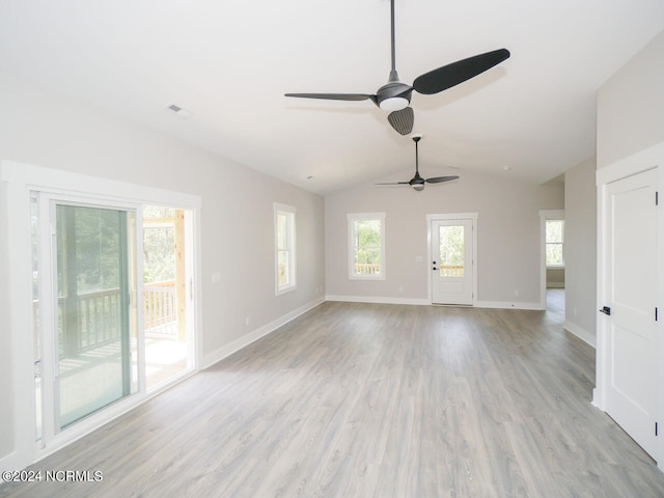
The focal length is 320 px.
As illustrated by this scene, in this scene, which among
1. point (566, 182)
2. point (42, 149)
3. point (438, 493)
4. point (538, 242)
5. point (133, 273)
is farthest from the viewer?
point (538, 242)

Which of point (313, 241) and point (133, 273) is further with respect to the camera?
point (313, 241)

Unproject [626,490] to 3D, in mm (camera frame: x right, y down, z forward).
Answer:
(1808, 1483, 1977)

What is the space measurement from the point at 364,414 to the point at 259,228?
341 centimetres

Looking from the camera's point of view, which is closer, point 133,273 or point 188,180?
point 133,273

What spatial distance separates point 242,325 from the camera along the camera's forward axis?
15.9ft

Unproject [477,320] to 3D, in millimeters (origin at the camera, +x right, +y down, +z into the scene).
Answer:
(2868, 1398, 6328)

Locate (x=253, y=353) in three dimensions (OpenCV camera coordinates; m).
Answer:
(-1.10, 1.47, 4.52)

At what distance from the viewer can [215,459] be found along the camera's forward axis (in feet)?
7.59

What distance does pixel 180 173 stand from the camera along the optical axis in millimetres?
3645

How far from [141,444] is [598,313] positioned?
410 centimetres

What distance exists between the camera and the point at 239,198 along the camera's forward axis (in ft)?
15.6

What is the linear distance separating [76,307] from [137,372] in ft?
2.96

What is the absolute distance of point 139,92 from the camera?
264 centimetres

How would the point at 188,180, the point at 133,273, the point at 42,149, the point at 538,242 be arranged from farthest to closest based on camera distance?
1. the point at 538,242
2. the point at 188,180
3. the point at 133,273
4. the point at 42,149

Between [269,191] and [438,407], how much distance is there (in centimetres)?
421

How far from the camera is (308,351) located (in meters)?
4.62

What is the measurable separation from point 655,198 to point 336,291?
6750mm

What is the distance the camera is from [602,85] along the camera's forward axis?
2.83 metres

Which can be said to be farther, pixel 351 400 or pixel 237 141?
pixel 237 141

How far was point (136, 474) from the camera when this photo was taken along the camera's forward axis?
2.15 meters

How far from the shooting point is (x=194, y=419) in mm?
2842

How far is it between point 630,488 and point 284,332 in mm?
4479
